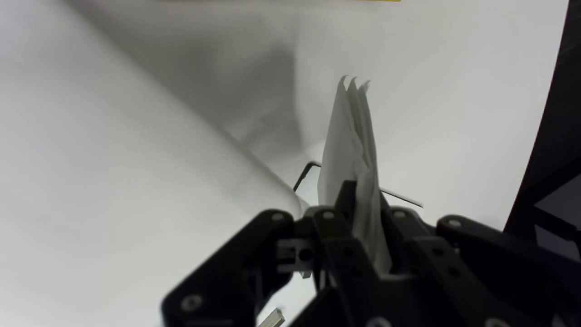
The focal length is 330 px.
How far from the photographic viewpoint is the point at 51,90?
221 millimetres

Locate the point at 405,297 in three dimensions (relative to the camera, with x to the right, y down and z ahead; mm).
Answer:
(30, 35, 88)

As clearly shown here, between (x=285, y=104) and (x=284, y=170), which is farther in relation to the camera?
(x=284, y=170)

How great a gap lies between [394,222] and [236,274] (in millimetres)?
62

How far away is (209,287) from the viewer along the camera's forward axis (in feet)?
0.294

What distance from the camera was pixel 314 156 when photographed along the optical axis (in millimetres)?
328

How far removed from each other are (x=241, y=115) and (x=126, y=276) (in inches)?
7.33

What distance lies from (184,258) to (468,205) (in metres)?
0.382

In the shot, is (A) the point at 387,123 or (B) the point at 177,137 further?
(A) the point at 387,123

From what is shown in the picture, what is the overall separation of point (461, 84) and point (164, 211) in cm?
33.2

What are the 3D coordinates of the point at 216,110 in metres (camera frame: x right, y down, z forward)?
(-0.062, -0.044, 0.270)

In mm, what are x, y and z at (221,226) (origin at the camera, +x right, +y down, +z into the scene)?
(-69, 60, 323)

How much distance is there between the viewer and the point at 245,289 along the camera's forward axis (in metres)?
0.091

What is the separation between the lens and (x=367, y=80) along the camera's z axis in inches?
12.33

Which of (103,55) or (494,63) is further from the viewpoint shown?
(494,63)

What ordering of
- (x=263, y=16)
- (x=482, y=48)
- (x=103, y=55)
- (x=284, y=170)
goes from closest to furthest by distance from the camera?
(x=103, y=55) < (x=263, y=16) < (x=284, y=170) < (x=482, y=48)

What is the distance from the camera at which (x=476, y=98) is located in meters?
0.382

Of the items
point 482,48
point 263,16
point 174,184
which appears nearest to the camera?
point 263,16

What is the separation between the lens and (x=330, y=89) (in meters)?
0.302

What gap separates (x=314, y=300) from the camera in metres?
0.089

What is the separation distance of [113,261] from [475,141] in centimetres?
42.0

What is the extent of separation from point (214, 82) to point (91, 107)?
0.088m

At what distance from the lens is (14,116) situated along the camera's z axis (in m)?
0.220
